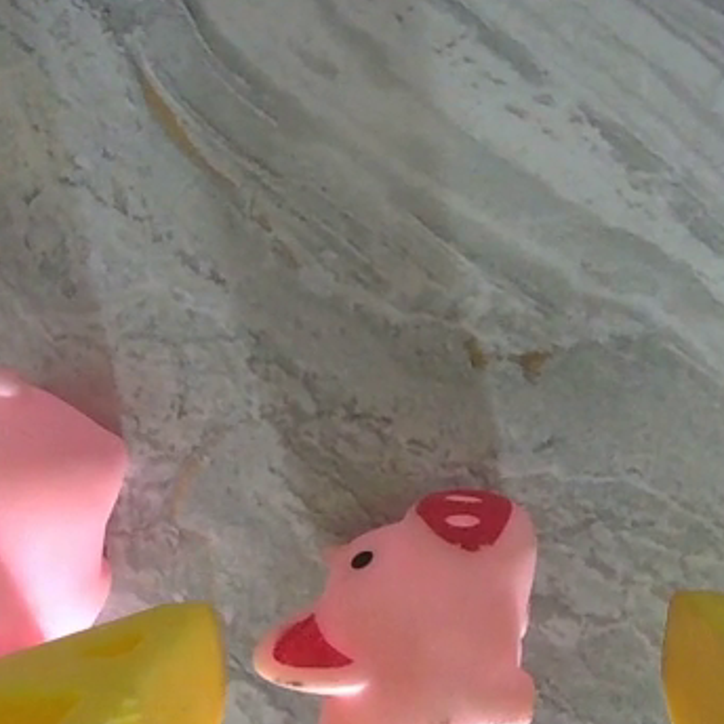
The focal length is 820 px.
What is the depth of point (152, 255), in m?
0.123
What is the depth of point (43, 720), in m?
0.071
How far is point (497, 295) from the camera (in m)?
0.116
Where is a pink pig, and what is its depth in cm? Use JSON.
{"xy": [415, 653], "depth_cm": 9.4}
